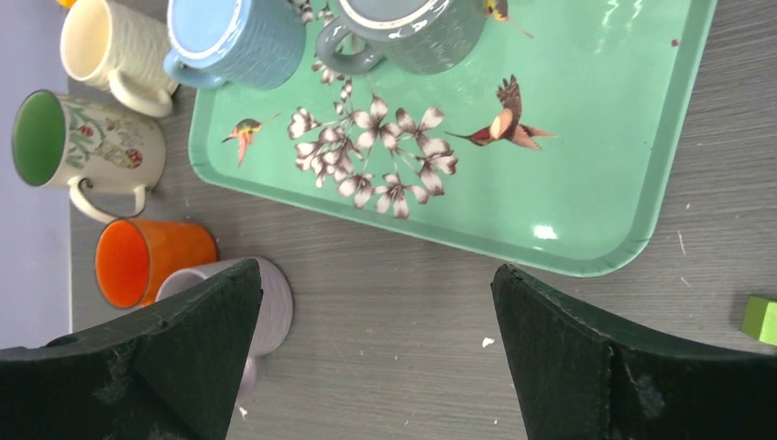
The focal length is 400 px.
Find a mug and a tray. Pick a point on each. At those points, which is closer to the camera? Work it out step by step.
Mug: at (84, 144), depth ≈ 40.0 cm
Tray: at (552, 208), depth ≈ 29.7 cm
Comparison: 29.7 < 40.0
Closer to the camera: tray
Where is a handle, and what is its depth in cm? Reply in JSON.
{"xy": [349, 64], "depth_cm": 33.6}
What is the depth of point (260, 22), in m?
0.33
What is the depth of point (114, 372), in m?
0.07
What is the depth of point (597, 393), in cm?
7.8
